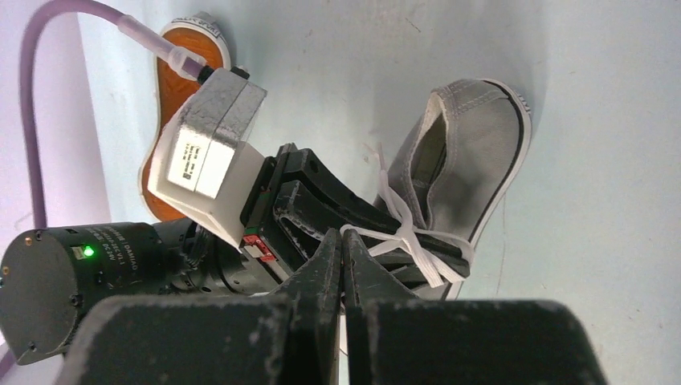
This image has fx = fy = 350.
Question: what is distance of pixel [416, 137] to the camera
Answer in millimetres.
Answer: Around 203 millimetres.

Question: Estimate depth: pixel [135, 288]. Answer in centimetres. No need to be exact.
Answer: Around 17 centimetres.

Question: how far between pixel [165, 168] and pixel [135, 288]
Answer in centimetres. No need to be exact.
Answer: Around 8 centimetres.

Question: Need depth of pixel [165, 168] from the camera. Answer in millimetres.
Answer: Around 138 millimetres.

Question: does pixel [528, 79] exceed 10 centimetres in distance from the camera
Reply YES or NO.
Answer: YES.

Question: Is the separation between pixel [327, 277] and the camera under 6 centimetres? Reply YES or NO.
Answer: NO.

